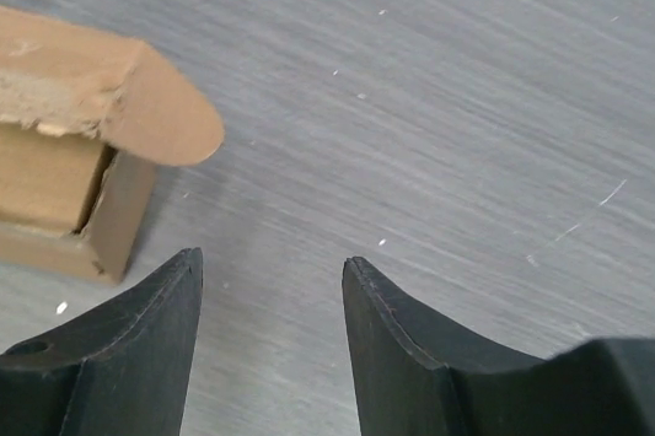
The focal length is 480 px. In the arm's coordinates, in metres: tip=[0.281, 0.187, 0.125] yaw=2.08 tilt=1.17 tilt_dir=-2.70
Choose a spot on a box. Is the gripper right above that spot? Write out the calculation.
Box: at (33, 124)
Spot straight below the gripper: (241, 301)
Gap right in the image ~ -0.072 m
Gap up in the image ~ 0.039 m
Image right, in the arm's axes = (cos(yaw), sin(yaw)) = (cos(2.08), sin(2.08)) = (-0.487, 0.873)
Image up, in the arm's axes = (-sin(yaw), cos(yaw)) = (-0.873, -0.487)
Move = gap right * image right + gap up * image up = -0.072 * (-0.487, 0.873) + 0.039 * (-0.873, -0.487) = (0.001, -0.082) m
Goal = tip + move = (0.281, 0.187) + (0.001, -0.082) = (0.282, 0.105) m
Distance to move = sqrt(0.001**2 + (-0.082)**2) = 0.082 m
Lined up (within 0.02 m)? 0.082 >= 0.02, so no
